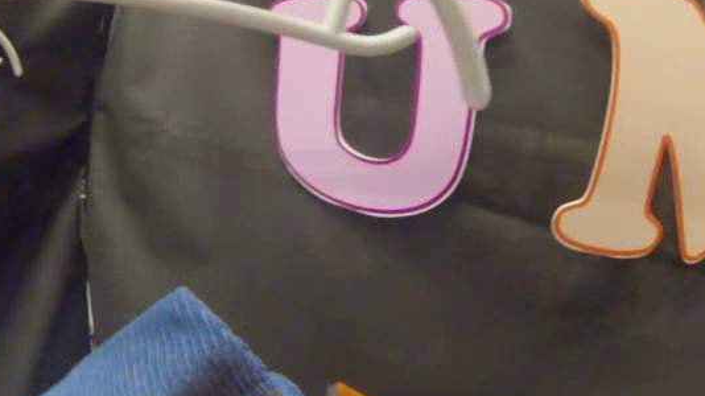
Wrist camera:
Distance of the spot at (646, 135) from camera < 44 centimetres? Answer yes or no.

yes

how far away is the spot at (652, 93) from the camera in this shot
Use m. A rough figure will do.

~0.30 metres

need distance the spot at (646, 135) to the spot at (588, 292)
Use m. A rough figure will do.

~0.19 metres

